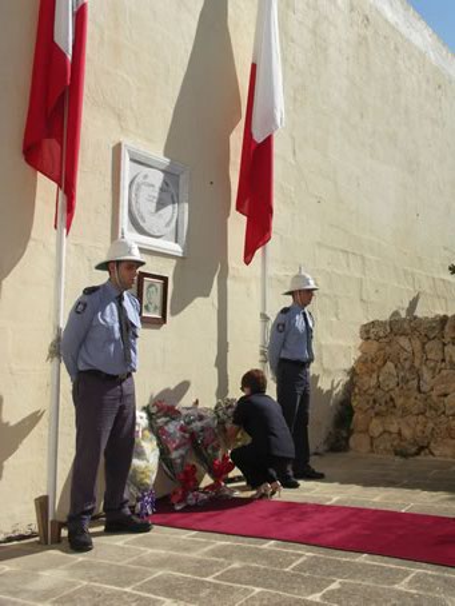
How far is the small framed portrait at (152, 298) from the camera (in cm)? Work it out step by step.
Edges: (151, 273), (151, 324)
Actual span ≈ 38.1 cm
Span in the image = 324 − 273 = 51 px
Focal length ≈ 680 px
Depth = focal length × actual span ÷ span in the image = 680 × 38.1 ÷ 51 = 508.0 cm
